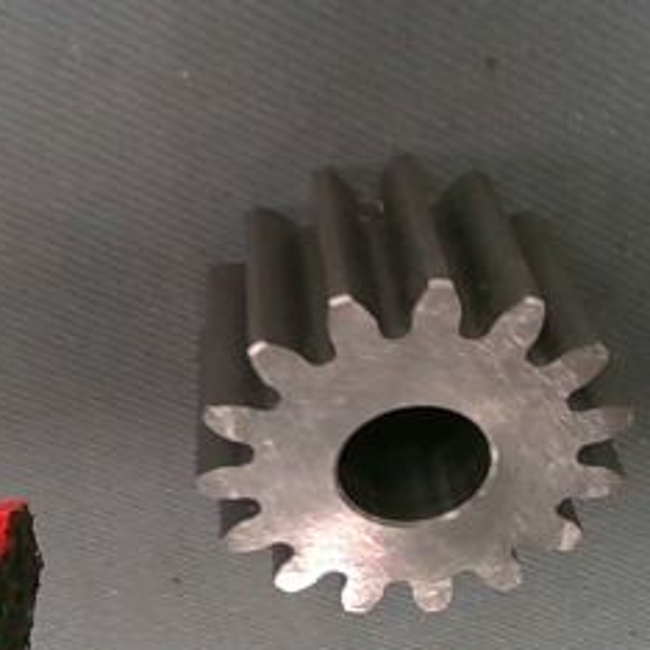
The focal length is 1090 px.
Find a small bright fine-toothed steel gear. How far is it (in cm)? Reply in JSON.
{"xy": [401, 356], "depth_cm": 10.0}
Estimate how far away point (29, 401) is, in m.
0.14
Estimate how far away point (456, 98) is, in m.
0.12
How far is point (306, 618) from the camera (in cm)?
16.1
